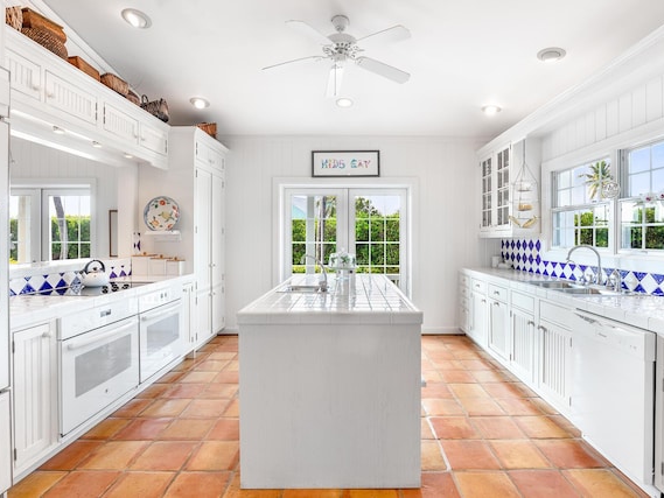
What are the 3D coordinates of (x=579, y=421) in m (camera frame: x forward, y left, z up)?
(2.44, -1.44, -1.01)

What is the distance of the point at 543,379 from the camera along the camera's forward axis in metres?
2.99

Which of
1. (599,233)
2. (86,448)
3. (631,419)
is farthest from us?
(599,233)

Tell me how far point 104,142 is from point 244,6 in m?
1.43

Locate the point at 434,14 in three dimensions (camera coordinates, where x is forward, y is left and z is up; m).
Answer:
(2.73, -0.67, 1.53)

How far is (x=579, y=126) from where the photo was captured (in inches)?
140

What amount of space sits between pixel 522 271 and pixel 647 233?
174 cm

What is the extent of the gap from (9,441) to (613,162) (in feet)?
13.2

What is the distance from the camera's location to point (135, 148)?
3521 millimetres

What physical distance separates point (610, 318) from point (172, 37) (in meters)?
3.39

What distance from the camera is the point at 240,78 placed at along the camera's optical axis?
373cm

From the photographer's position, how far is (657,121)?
2661 millimetres

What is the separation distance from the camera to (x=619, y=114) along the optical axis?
3.05 m

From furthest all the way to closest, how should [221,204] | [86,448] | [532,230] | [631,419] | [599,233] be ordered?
[221,204] → [532,230] → [599,233] → [86,448] → [631,419]

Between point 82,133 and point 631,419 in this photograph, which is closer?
point 631,419

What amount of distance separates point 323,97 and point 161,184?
1.82 metres

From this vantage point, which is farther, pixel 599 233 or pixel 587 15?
pixel 599 233

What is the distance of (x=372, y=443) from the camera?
1.99m

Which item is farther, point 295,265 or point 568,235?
point 295,265

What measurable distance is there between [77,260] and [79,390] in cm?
118

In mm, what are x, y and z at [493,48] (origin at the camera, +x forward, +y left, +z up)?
(3121, -1205, 1502)

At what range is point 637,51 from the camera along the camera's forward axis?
2.32 meters

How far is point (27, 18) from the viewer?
7.75 feet
